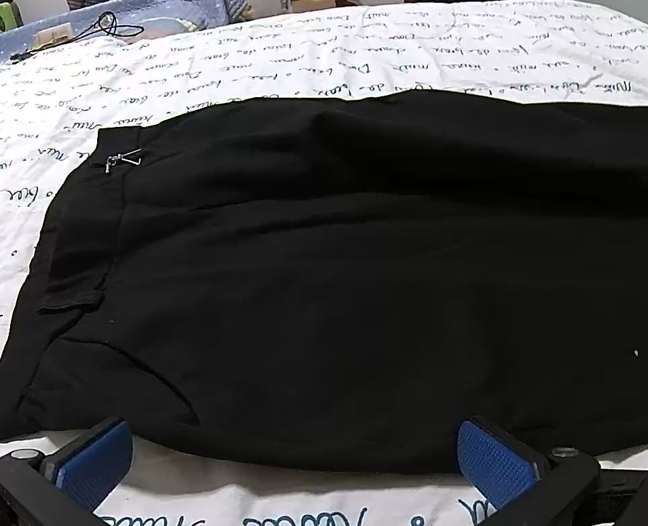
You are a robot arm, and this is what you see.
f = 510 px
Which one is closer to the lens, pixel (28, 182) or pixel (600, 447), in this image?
I'd say pixel (600, 447).
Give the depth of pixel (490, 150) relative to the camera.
30.2 cm from the camera.
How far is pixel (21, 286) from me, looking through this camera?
Pixel (21, 286) sits about 28.3 cm away.
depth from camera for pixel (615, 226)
Roughly 27.8 cm from the viewpoint.
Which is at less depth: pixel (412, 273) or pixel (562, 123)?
It's pixel (412, 273).
